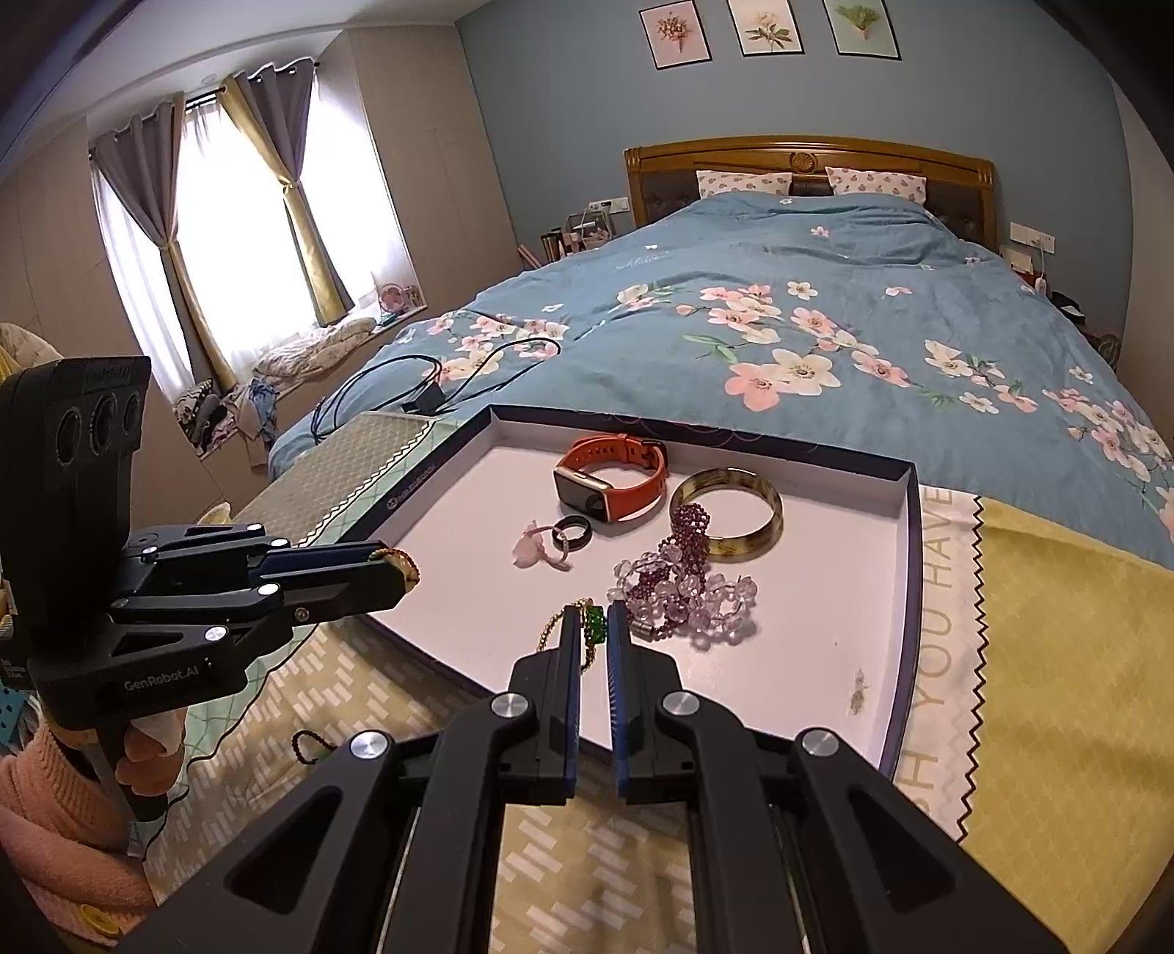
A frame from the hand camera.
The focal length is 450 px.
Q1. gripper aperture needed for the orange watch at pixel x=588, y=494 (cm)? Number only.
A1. 6.5

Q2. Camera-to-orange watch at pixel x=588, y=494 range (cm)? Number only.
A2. 25.2

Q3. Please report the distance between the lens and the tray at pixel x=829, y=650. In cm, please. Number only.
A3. 16.9

